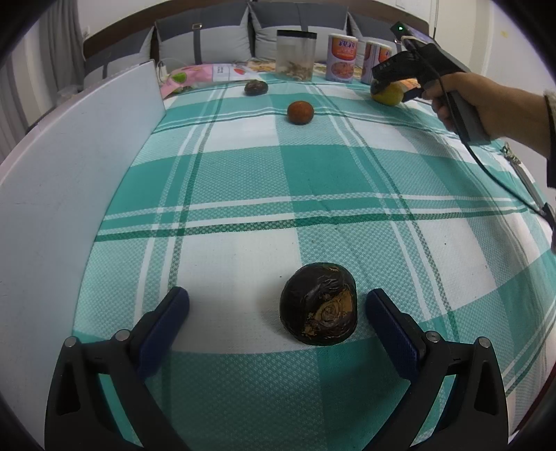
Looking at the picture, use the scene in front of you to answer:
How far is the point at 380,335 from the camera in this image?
0.086 m

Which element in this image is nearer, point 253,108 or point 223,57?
point 253,108

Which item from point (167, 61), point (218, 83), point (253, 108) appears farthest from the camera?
point (167, 61)

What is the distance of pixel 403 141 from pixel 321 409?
0.287 m

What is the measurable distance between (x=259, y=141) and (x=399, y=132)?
7.66 inches

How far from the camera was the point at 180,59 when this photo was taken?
822 millimetres

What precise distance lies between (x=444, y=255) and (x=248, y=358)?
0.151 metres

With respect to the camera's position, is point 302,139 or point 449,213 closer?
point 449,213

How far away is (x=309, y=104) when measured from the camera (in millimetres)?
222

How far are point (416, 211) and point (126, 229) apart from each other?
0.236 meters

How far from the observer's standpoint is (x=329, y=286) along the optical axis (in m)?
0.089

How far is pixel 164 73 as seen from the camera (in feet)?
2.552

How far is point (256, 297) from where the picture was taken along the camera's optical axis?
11.3cm

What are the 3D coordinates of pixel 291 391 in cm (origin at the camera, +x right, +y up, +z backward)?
(0.8, -7.8, -8.1)

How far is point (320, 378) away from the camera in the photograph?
0.085 meters

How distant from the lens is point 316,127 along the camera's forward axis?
0.746 ft

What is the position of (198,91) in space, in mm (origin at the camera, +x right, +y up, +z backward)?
(-154, 279, -348)
